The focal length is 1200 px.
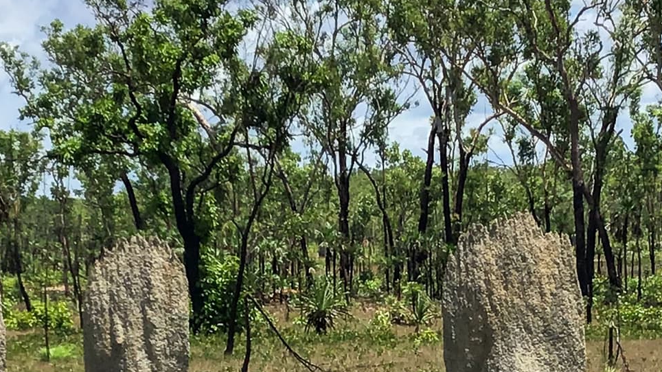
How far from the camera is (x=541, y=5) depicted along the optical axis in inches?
1421

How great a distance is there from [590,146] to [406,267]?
18.2 meters

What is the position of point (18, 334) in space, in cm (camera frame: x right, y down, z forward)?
(-759, 361, 2924)

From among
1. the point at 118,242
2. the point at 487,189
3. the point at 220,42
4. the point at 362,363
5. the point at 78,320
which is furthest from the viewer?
the point at 487,189

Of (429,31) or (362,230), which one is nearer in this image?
(429,31)

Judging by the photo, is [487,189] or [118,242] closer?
[118,242]

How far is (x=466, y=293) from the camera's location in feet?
53.7

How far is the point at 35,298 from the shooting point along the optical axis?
46987 millimetres

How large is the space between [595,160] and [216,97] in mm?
12714

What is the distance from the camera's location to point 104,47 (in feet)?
112

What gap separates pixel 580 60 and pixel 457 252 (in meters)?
21.2

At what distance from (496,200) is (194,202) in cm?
2064

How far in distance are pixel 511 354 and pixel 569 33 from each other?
20328 millimetres

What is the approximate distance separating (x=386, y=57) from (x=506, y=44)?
5.75m

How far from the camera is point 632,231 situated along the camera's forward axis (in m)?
59.7

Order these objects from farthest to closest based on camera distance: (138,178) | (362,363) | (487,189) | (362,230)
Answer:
(362,230) > (487,189) > (138,178) > (362,363)

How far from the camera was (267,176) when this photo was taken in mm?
36042

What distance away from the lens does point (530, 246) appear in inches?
645

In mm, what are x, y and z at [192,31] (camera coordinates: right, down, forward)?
(-3212, -3578, 27807)

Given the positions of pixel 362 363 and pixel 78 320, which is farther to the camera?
pixel 78 320

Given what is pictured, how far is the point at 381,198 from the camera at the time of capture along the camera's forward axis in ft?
165

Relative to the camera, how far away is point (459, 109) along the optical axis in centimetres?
4011

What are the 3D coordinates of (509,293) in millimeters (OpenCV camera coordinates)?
(2397, 1439, 16196)
